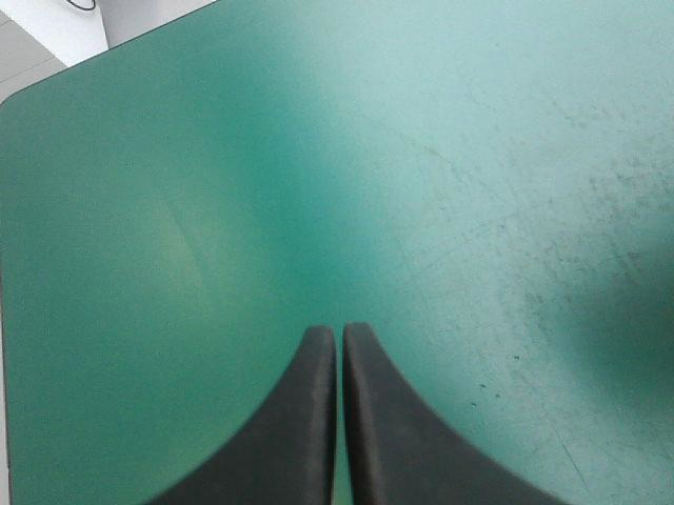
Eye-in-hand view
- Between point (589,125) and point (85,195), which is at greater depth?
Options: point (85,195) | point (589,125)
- point (85,195)
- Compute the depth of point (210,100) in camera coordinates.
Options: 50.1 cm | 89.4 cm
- 50.1 cm
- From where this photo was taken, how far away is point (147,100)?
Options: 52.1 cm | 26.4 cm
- 52.1 cm
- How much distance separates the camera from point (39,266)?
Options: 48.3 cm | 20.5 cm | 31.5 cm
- 48.3 cm
